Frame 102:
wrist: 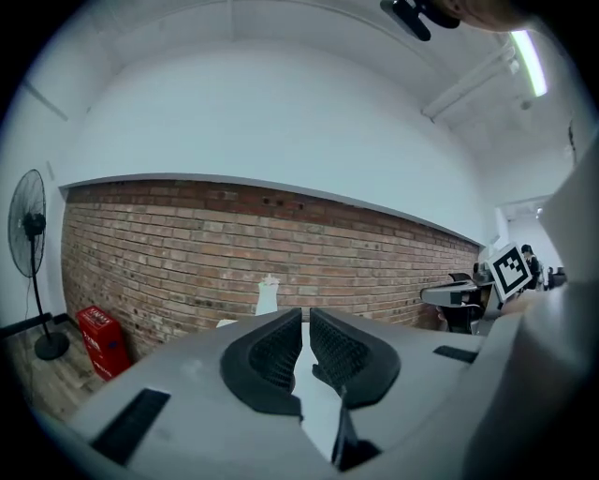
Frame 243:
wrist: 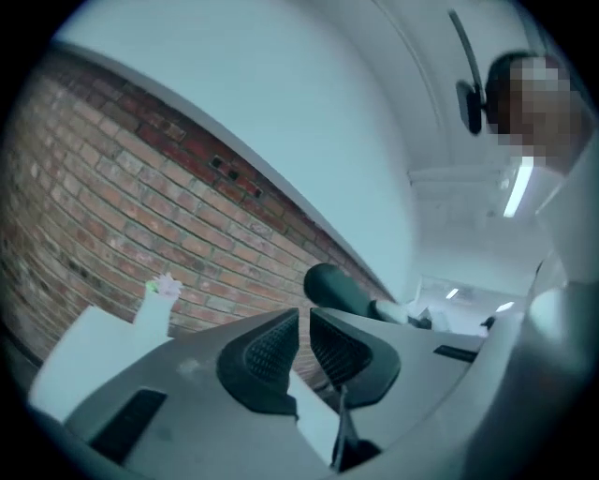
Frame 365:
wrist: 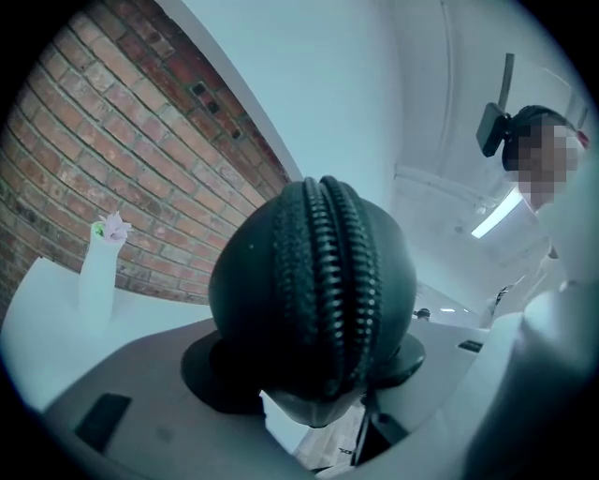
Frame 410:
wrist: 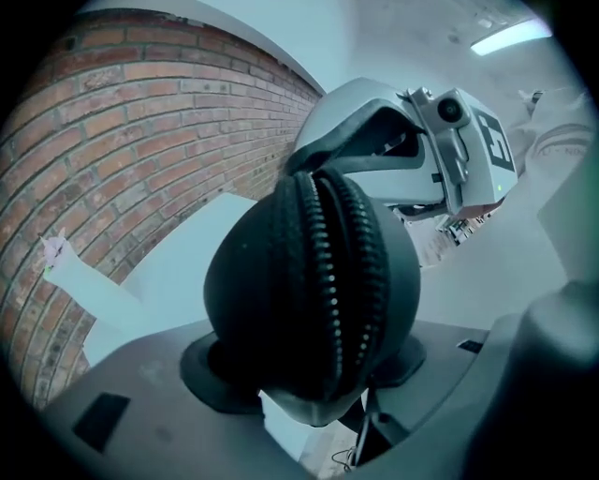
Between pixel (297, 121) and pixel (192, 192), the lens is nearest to pixel (192, 192).
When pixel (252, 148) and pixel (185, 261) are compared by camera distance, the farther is pixel (252, 148).
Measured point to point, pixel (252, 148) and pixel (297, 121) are 736 mm apart.
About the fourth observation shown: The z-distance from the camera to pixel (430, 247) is 2163 mm.
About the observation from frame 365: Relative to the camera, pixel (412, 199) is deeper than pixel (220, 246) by 1435 mm.
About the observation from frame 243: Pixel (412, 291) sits 2362 mm from the camera.
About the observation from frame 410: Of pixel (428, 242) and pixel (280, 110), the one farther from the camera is pixel (428, 242).
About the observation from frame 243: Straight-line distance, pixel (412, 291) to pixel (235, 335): 3371 mm.
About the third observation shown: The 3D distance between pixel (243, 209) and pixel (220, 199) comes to 109 mm.
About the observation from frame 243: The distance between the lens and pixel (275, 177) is 478 mm.
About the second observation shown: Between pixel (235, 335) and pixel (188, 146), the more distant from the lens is pixel (188, 146).
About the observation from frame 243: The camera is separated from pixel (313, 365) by 965 mm.
